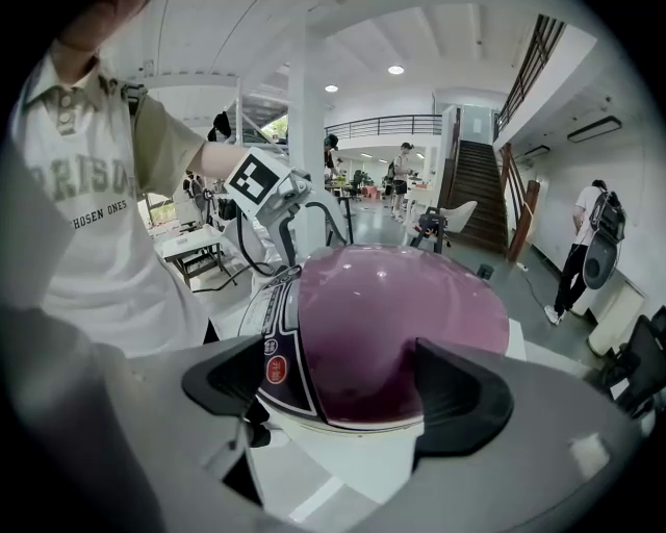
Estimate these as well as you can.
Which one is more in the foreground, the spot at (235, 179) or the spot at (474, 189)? The spot at (235, 179)
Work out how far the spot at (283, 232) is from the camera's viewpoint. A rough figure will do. 257mm
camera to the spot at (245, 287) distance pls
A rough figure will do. 1680mm
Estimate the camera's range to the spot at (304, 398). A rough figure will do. 92mm
